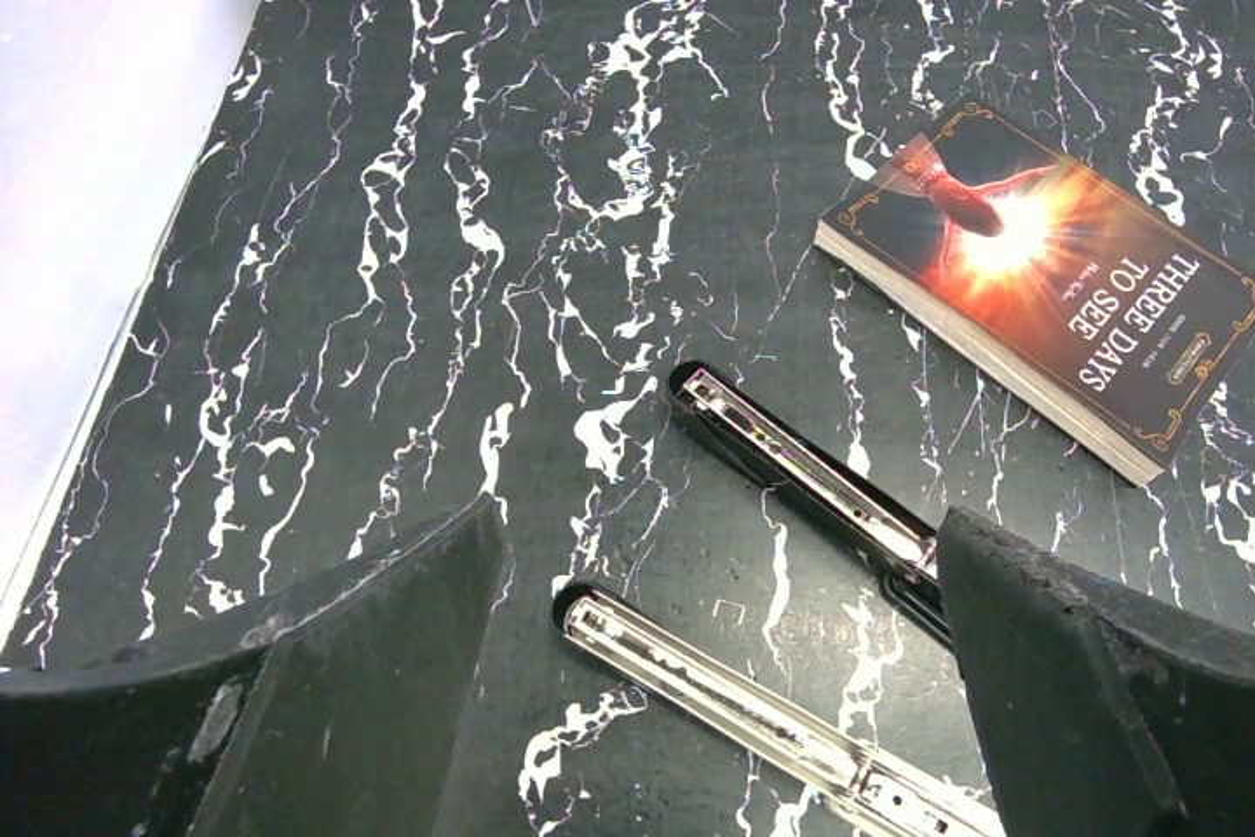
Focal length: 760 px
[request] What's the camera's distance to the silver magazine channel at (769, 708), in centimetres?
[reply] 30.9 centimetres
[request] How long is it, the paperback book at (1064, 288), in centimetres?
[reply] 20.5 centimetres
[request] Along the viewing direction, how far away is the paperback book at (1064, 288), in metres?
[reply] 0.394 metres
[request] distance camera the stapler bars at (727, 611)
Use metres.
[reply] 0.342 metres
